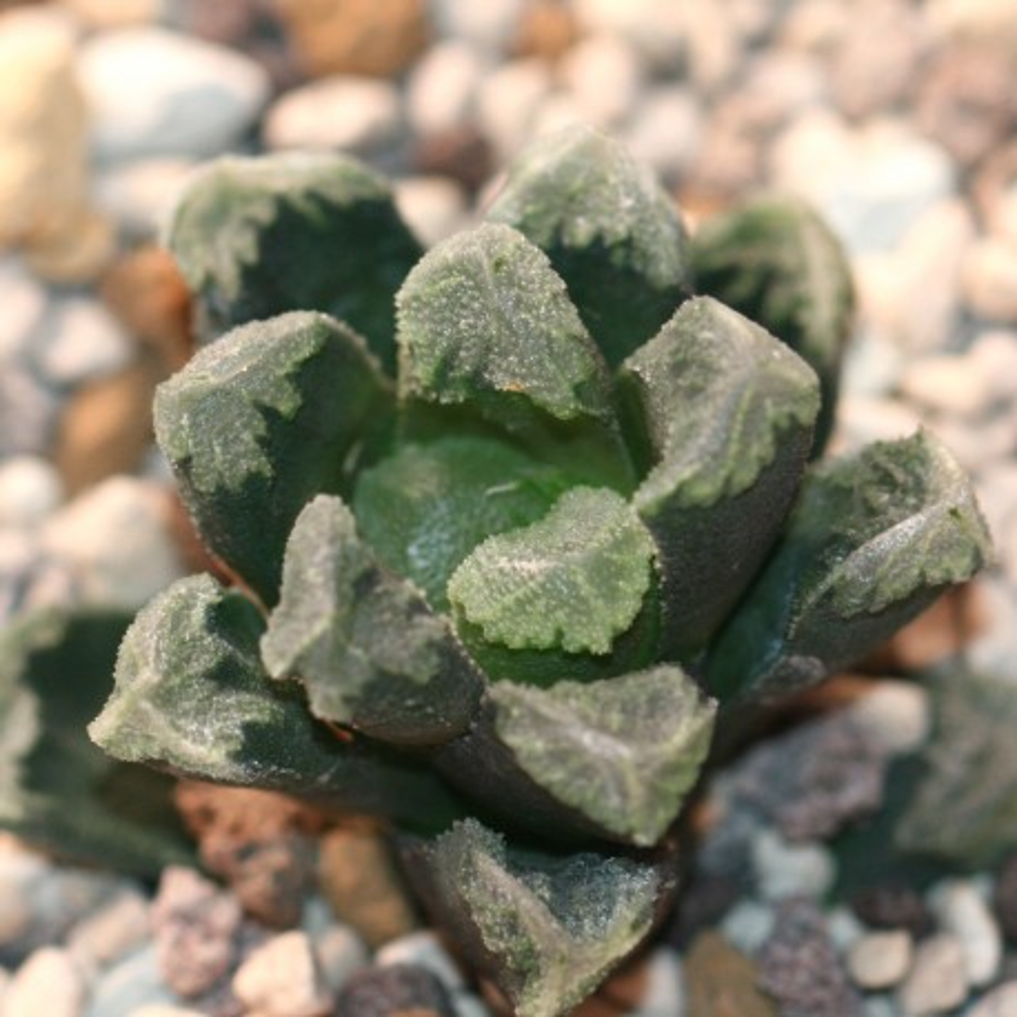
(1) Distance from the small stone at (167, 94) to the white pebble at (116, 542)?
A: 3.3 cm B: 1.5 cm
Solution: A
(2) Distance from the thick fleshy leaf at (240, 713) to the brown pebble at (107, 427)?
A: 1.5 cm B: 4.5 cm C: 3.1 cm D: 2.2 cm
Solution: B
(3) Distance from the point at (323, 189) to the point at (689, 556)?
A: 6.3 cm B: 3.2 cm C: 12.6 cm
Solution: B
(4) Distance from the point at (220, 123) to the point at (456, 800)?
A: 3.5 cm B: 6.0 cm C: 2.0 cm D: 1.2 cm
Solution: B
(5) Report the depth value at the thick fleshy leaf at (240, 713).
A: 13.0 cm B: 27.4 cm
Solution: A
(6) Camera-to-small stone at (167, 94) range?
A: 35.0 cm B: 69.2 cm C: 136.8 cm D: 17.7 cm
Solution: D
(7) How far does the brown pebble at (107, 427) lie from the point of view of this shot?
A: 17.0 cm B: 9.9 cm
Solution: A
